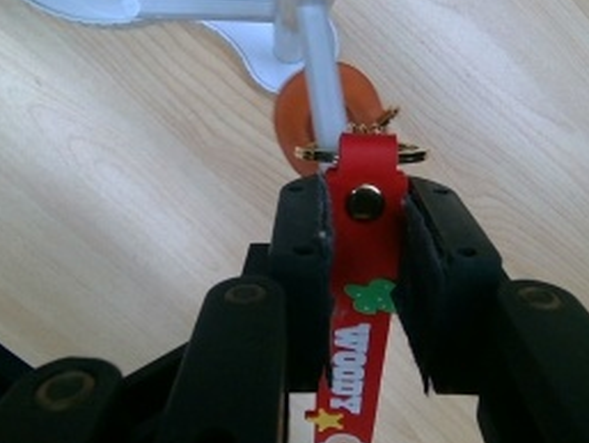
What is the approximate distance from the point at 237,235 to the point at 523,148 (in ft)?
0.66

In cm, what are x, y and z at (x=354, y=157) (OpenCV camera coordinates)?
(1.1, -1.2, 9.4)

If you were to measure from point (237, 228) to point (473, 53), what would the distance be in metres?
0.19

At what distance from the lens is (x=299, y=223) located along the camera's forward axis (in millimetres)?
88

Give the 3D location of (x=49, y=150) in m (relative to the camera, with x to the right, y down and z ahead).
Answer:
(-0.154, -0.045, 0.320)

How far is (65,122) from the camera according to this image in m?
0.32

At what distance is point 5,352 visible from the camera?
362 mm

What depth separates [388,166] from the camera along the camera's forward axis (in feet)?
0.31

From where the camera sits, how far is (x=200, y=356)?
0.06m

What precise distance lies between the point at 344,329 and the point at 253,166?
0.22 meters

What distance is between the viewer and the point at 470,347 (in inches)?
3.09

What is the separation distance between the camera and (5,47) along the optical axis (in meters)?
0.31

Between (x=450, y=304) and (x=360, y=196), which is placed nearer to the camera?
(x=450, y=304)

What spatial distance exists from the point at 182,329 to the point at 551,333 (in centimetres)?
31.0

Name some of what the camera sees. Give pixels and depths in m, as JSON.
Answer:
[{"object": "red key strap", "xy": [363, 271], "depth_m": 0.104}]

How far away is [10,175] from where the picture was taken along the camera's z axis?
0.32 meters

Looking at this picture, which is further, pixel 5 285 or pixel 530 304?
pixel 5 285

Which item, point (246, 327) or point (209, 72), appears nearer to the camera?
point (246, 327)
